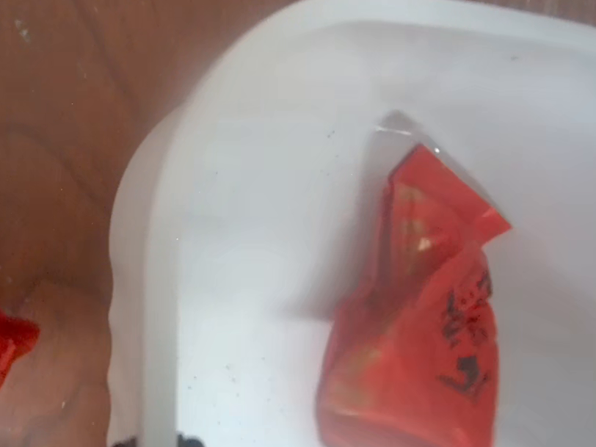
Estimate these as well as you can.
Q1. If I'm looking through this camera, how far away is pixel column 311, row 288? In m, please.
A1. About 0.176 m from the camera.

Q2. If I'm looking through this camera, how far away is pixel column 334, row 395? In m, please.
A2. About 0.172 m from the camera.

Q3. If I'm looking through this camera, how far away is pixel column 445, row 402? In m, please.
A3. About 0.186 m from the camera.

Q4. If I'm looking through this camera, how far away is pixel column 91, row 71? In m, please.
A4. About 0.131 m from the camera.

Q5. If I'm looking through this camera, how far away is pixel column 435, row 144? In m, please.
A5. About 0.194 m from the camera.

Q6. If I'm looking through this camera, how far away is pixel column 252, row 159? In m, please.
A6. About 0.159 m from the camera.

